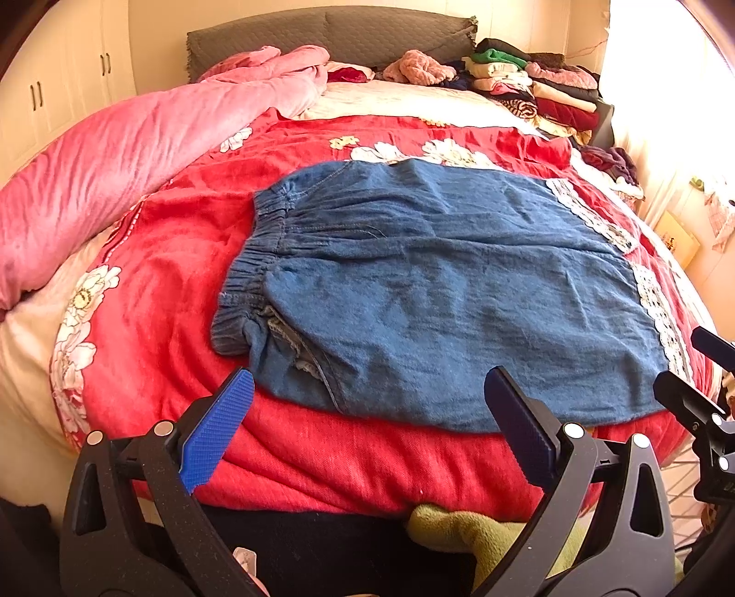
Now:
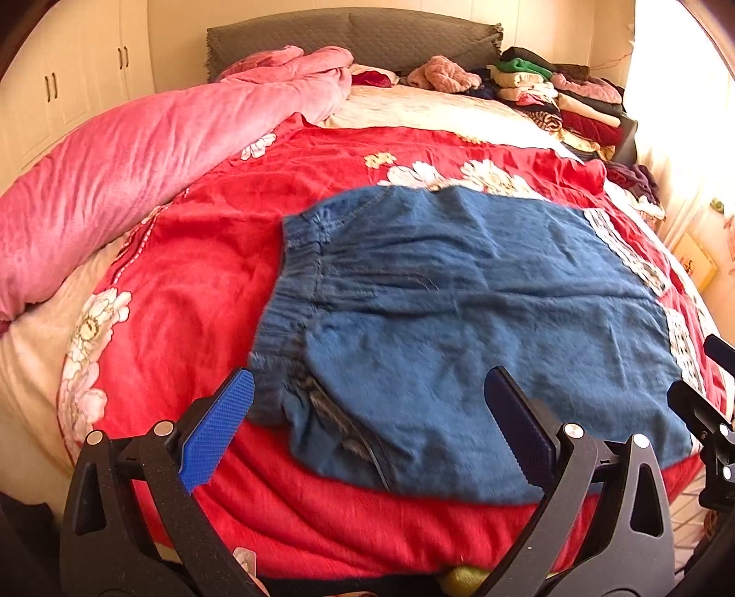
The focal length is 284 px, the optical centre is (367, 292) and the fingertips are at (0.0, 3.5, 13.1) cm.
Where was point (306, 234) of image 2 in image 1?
[274, 203]
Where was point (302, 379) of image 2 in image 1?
[262, 308]
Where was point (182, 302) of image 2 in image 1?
[165, 265]
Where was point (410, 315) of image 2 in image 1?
[361, 259]
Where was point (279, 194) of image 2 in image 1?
[253, 175]
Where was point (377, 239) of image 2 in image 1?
[334, 201]
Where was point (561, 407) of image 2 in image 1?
[513, 339]
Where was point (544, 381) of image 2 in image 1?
[493, 315]
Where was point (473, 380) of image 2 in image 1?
[419, 312]
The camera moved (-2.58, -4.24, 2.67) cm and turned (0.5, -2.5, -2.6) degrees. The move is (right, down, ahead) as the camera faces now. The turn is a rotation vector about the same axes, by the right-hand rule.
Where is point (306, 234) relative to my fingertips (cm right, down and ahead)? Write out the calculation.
Same point in image 1: (274, 203)
Lens distortion: too large to triangulate
Depth ≈ 26.3 cm
Right of the camera ≈ -5.8 cm
Down from the camera ≈ -5.6 cm
Offset = (right, down, depth) − fingertips = (-5.8, -5.6, 26.3) − (0.0, 3.5, 13.1) = (-5.8, -9.1, 13.2) cm
Would the fingertips close on that exact spot? no
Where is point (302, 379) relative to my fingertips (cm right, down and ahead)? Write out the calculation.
Same point in image 1: (262, 308)
Lens distortion: small
Without the rotation = (262, 308) rotated by (-0.5, 2.5, 2.6) degrees = (275, 306)
Disparity in y = 306 − 379 = -73 px
Pixels from centre = 306 − 292 = 14 px
Depth = (focal length × move down − pixels from centre × move ahead) / disparity = (284 × (-4.24) − 14 × 2.67) / (-73) = (-1204.16 − 37.38) / (-73) = -1241.54 / (-73) = 17.0 cm
Right of the camera ≈ -4.1 cm
Down from the camera ≈ 5.5 cm
Offset = (right, down, depth) − fingertips = (-4.1, 5.5, 17.0) − (0.0, 3.5, 13.1) = (-4.1, 2.0, 3.9) cm
Would the fingertips close on that exact spot? no
